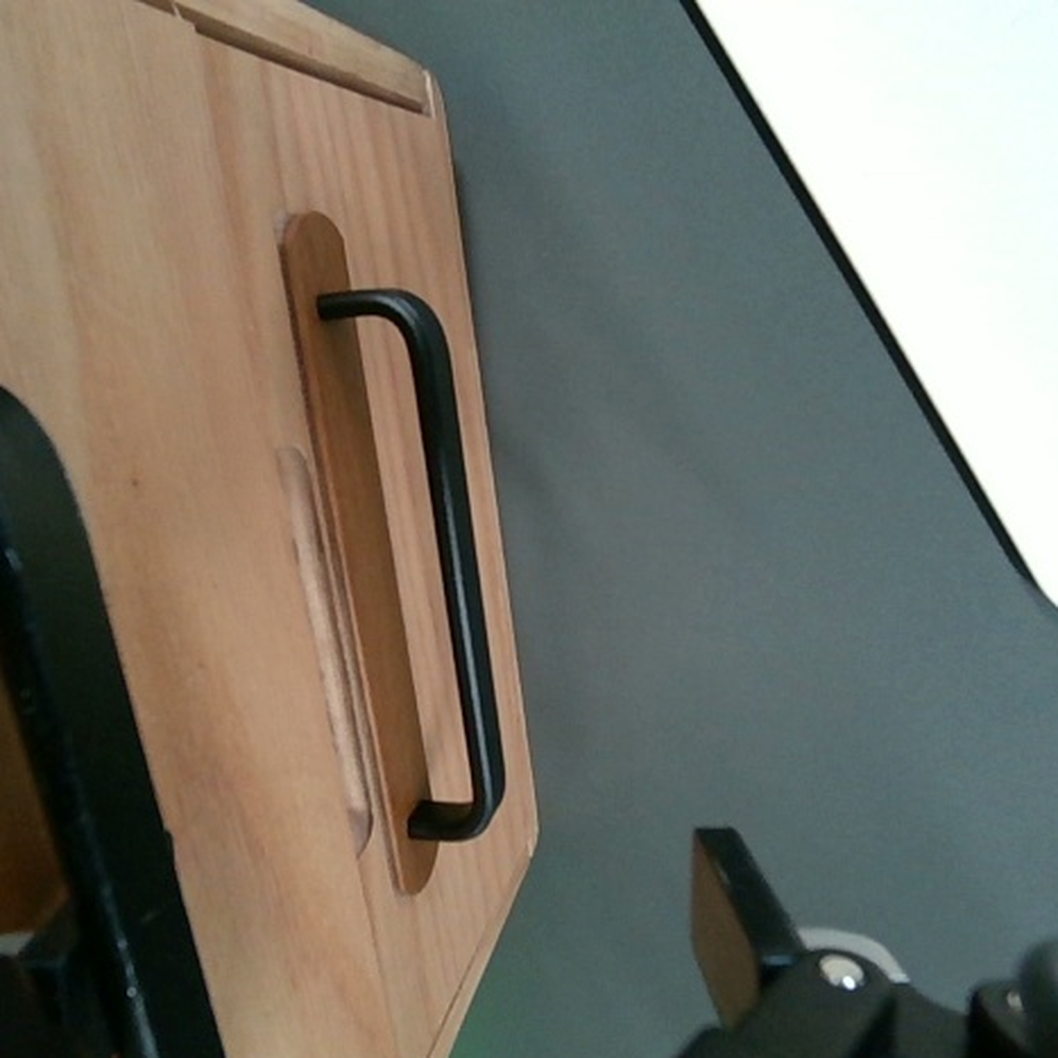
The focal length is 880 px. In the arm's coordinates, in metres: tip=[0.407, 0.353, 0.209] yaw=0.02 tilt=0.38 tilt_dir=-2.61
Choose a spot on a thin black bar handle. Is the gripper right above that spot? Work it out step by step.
Thin black bar handle: pixel (449, 821)
Where the gripper would land: (643, 512)
Error right in the image: about -0.036 m
Error up in the image: about -0.068 m
Image right, in the arm's axes = (cos(yaw), sin(yaw)) = (cos(0.02), sin(0.02)) = (1.000, 0.020)
Image up, in the arm's axes = (-sin(yaw), cos(yaw)) = (-0.020, 1.000)
Move = error right * image right + error up * image up = -0.036 * (1.000, 0.020) + (-0.068) * (-0.020, 1.000) = (-0.035, -0.069) m
New position = tip + move = (0.407, 0.353) + (-0.035, -0.069) = (0.372, 0.284) m
Distance to move = sqrt((-0.035)^2 + (-0.069)^2) = 0.077 m
Lined up (within 0.02 m)? 0.077 >= 0.02, so no
